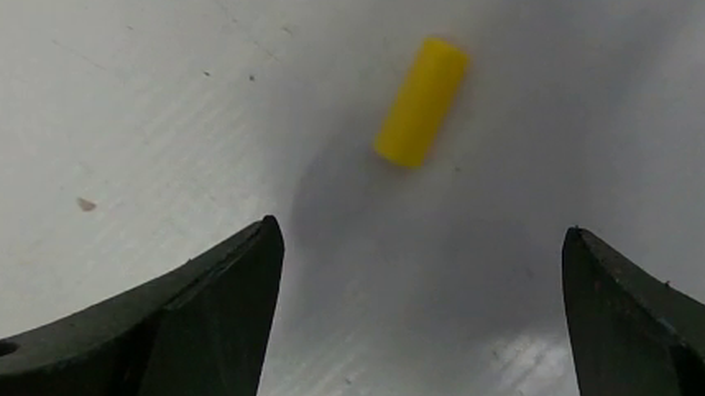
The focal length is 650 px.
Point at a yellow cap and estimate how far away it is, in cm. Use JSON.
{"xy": [421, 101], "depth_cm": 15.7}
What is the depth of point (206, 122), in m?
0.159
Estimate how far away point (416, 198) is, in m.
0.163
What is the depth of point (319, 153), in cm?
16.1
